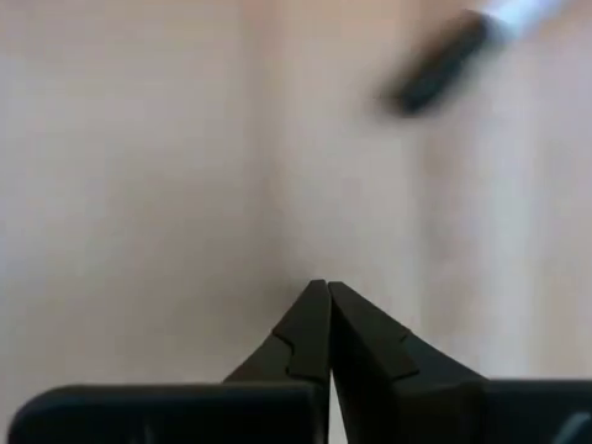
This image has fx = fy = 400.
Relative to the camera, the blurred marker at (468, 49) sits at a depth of 0.12 m.
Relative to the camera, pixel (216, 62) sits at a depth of 0.10 m.
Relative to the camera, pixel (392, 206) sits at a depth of 0.12 m.
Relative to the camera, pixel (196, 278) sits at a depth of 0.10 m.
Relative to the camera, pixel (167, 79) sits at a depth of 0.10 m.
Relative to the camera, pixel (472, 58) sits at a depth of 0.12 m.
